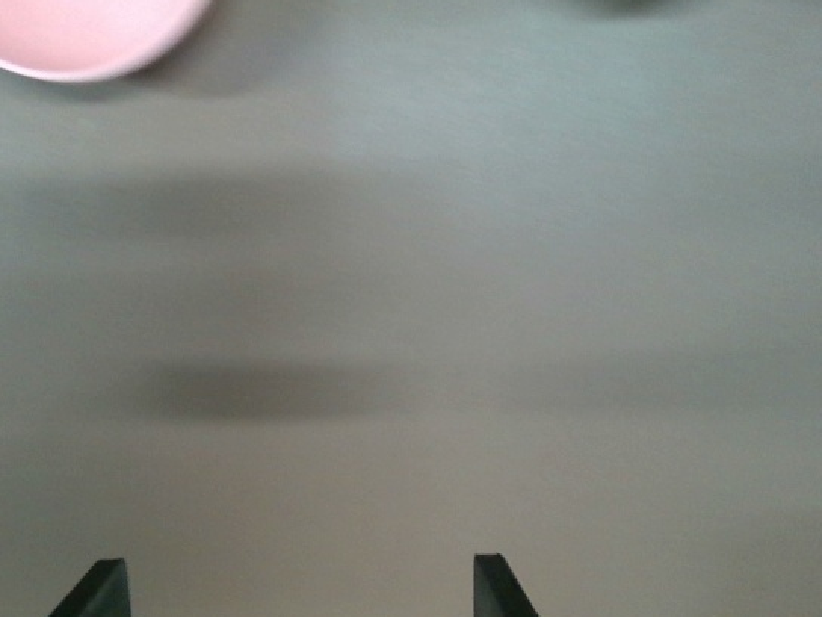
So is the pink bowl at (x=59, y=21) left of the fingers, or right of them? left
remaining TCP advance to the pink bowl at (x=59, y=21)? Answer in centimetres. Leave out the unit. 11.9
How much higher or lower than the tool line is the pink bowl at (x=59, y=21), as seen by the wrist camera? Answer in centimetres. up 19.4
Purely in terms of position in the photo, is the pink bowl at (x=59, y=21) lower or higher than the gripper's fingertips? higher
